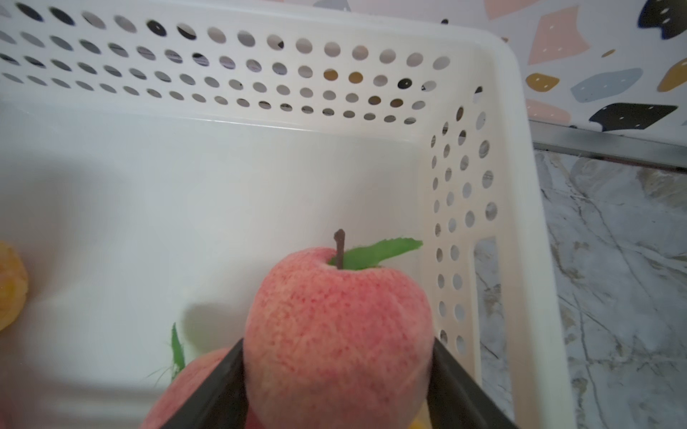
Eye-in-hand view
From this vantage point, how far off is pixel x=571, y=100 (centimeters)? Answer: 20.6cm
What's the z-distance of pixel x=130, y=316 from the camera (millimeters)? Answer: 145mm
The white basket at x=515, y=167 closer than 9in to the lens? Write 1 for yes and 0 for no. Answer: 1
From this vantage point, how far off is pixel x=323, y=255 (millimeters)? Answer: 90mm
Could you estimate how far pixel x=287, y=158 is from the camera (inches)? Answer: 6.9in
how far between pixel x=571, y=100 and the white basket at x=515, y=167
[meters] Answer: 0.178m
